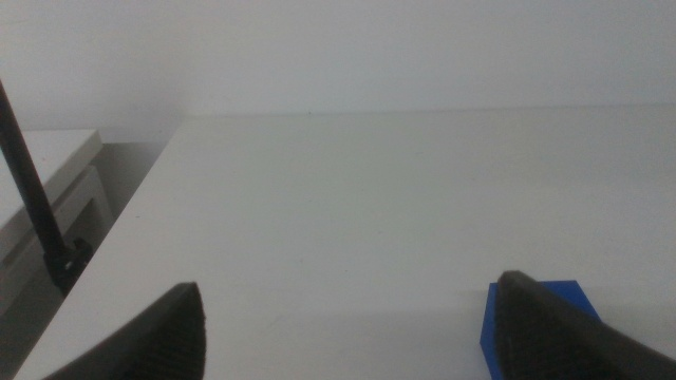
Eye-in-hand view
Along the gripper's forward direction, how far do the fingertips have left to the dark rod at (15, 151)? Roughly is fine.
11 in forward.
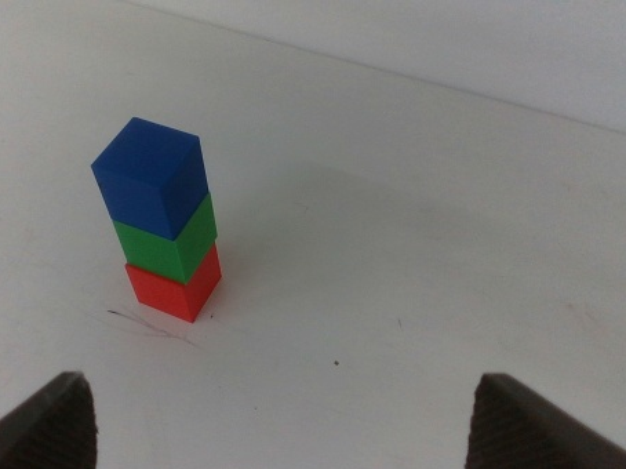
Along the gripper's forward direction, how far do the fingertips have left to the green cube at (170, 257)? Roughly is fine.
11 in forward.
